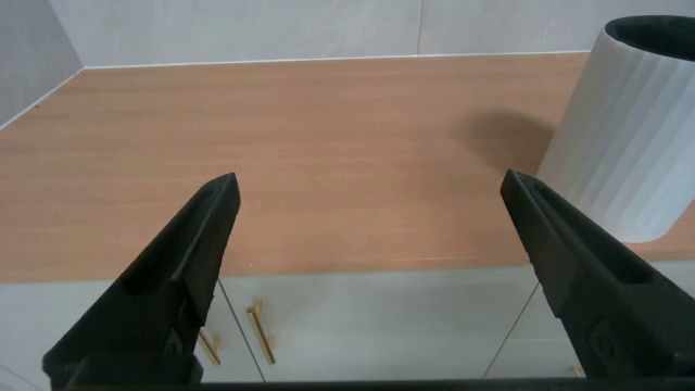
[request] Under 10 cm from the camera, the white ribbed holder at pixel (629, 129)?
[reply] nope
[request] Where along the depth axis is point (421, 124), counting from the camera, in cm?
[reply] approx. 60.8 cm
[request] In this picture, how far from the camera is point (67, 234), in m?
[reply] approx. 0.428 m
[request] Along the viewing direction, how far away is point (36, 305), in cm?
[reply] approx. 41.1 cm
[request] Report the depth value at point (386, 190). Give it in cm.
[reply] approx. 47.6 cm
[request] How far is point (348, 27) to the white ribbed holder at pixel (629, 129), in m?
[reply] approx. 0.627 m
